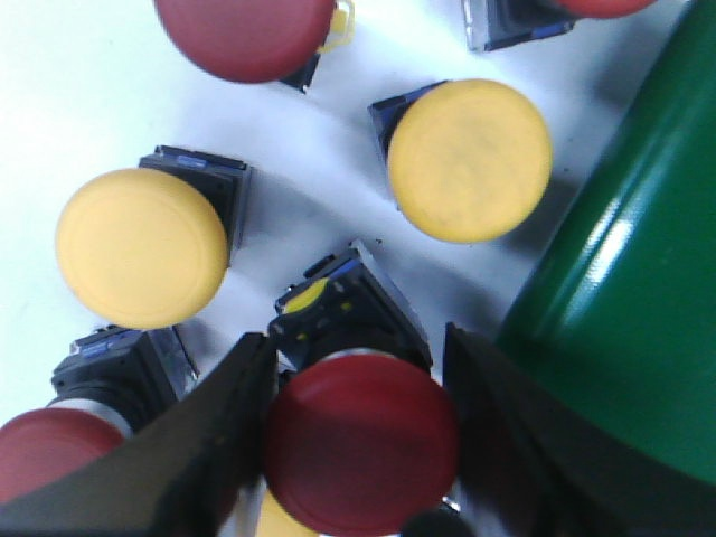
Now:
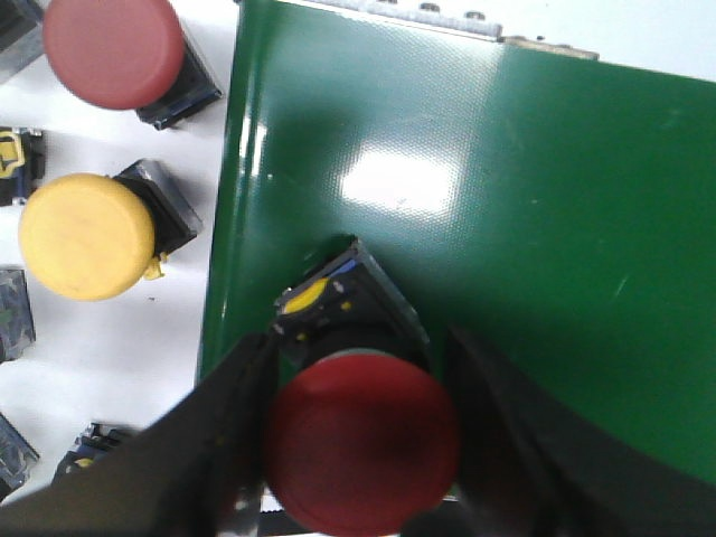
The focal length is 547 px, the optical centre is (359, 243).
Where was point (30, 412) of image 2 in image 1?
[210, 329]
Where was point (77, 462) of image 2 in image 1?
hidden
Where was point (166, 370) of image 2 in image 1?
hidden
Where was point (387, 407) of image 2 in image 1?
moved
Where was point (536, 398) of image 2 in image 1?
on the gripper
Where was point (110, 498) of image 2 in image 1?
on the gripper
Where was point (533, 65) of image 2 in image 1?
out of view
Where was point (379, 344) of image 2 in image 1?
moved
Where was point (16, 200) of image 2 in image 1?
[304, 87]
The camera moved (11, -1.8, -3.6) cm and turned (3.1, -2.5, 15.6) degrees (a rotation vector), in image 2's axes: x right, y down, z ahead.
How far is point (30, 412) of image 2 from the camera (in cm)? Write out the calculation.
Match in image 1: (210, 329)
Lens distortion: small
Without the rotation = (210, 329) rotated by (-3.1, 2.5, -15.6) degrees = (266, 392)
Disparity in x = 266 - 30 = 236 px
Pixels from centre = 266 - 359 = -93 px
Depth = (focal length * move right - pixels from centre * move ahead) / disparity = (547 * 11 - (-93) * (-3.6)) / 236 = (6017 - 334.8) / 236 = 5682.2 / 236 = 24.1 cm
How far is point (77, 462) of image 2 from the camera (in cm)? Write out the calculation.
Match in image 1: hidden, so can't triangulate
Depth by eye ~ 21.6 cm
